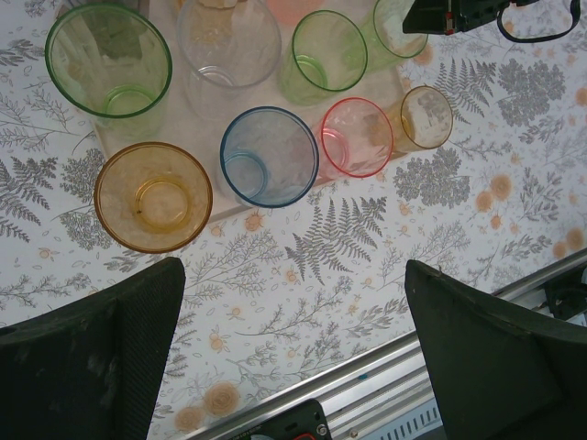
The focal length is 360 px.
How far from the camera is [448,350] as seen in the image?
105mm

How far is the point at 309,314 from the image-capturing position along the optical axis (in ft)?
1.485

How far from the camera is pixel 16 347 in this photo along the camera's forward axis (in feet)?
0.199

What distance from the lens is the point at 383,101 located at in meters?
0.480

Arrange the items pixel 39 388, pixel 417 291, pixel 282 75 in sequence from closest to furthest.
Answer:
pixel 39 388 → pixel 417 291 → pixel 282 75

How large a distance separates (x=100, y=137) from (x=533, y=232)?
0.629 meters

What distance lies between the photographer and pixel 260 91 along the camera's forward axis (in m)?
0.433

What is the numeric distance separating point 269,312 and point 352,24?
333 mm

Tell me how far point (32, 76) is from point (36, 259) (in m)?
0.188

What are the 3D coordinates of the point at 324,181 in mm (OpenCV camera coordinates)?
(43, -49, 452)

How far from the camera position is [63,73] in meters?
0.262

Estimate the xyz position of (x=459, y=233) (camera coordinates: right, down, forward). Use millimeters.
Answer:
(247, 18, 524)

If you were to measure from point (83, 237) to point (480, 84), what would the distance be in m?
0.576

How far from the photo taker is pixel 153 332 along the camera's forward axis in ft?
0.386

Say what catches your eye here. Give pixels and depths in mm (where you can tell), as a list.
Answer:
- amber glass (153, 196)
- metal rail (385, 376): 485 mm

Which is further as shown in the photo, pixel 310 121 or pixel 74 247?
pixel 310 121

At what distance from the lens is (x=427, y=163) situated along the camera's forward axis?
0.508 m

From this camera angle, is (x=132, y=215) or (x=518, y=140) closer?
(x=132, y=215)
